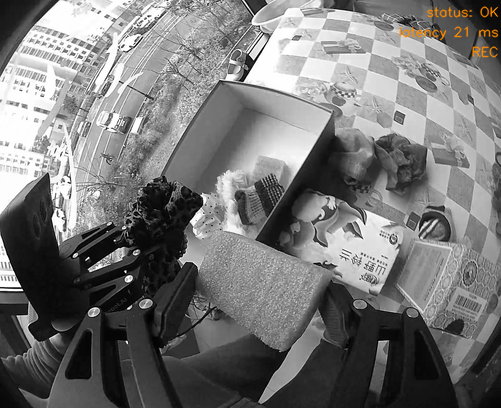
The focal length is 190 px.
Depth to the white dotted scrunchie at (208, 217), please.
0.305 m
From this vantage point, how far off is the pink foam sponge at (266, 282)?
0.088 m
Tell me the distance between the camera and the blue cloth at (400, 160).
0.196 m
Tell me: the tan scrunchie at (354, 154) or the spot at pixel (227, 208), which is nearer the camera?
the tan scrunchie at (354, 154)
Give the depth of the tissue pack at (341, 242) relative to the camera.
0.207 m
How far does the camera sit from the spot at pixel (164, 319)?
0.066 m
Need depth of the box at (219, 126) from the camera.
0.335 m
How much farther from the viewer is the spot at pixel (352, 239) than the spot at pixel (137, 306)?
0.133 m
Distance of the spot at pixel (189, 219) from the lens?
0.161 m
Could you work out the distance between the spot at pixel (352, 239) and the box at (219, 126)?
0.296 m
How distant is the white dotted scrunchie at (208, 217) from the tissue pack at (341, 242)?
0.202 m
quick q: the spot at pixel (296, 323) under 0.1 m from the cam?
yes
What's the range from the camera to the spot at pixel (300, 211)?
0.233 m
